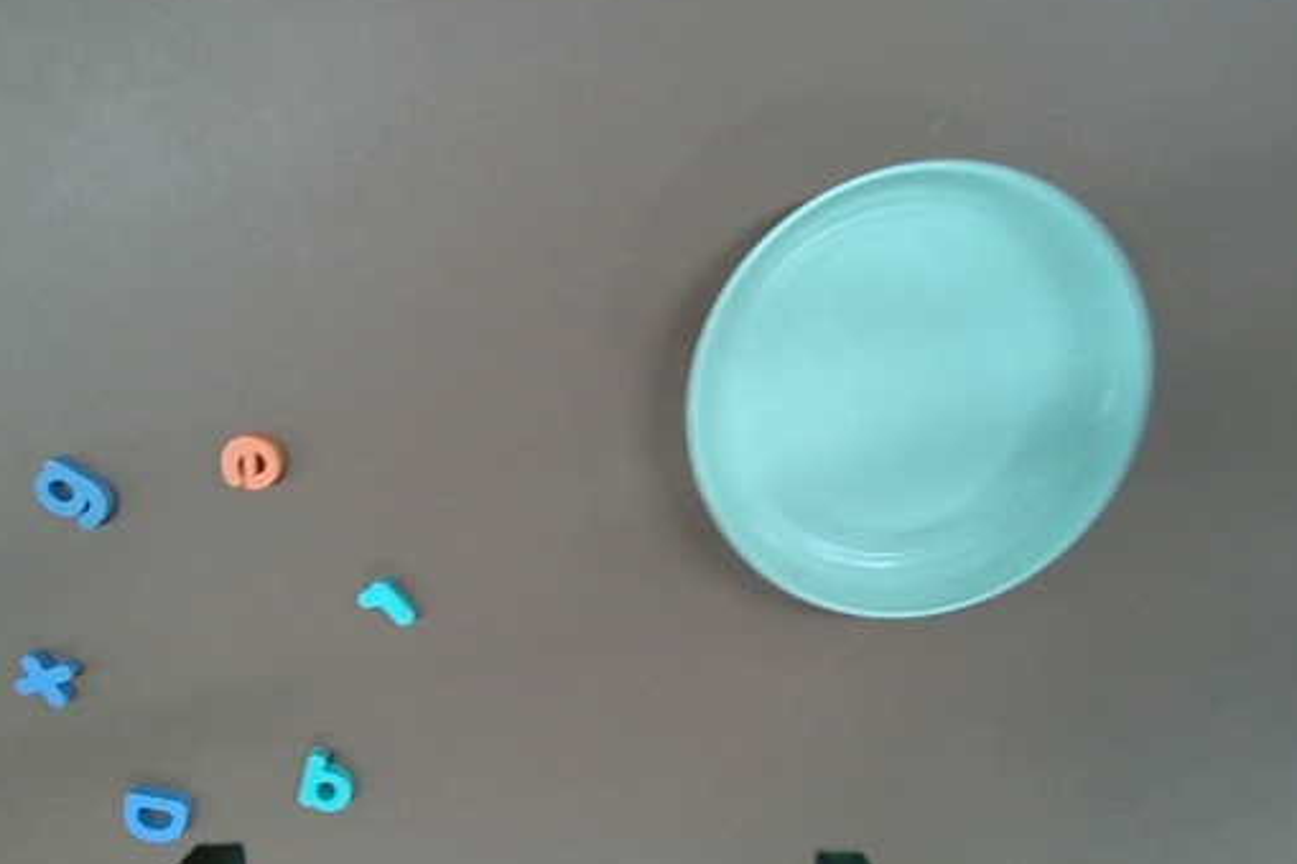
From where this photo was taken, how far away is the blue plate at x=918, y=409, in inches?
approx. 17.4 inches
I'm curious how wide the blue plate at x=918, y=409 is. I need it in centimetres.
approx. 20.0 centimetres
